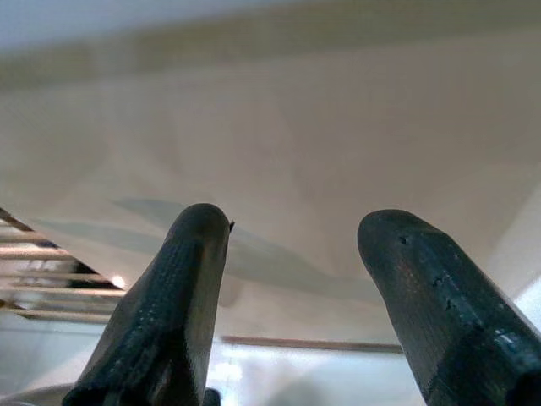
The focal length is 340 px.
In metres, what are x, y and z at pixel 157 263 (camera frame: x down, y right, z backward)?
(0.013, -0.022, -0.068)

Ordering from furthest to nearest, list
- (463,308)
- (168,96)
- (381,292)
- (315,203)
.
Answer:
(315,203) > (168,96) > (381,292) > (463,308)

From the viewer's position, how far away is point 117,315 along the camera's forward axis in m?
0.061

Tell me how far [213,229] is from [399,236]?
0.145ft

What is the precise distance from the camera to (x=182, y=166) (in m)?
0.254

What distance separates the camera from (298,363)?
29.10 inches

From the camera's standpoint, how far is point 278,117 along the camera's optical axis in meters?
0.203

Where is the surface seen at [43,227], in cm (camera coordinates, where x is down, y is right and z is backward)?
(3.2, -25.9, -38.8)

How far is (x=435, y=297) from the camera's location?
0.063 metres

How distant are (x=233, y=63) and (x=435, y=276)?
0.477 feet

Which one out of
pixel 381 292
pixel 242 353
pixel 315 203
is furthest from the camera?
pixel 242 353

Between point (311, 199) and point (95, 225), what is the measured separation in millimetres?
237

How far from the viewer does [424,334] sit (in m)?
0.067

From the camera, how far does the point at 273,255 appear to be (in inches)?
14.65

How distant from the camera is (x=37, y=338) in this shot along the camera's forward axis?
0.903 metres

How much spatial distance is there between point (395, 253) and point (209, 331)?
0.045 m

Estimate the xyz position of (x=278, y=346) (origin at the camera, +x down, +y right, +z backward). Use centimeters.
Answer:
(32.9, 1.7, -76.5)

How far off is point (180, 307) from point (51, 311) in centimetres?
105.8

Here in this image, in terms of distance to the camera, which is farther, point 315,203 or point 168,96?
point 315,203

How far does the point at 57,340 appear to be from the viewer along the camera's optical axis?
886 mm

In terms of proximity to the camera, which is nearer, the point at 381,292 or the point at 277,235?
the point at 381,292

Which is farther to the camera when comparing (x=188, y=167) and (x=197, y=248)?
(x=188, y=167)
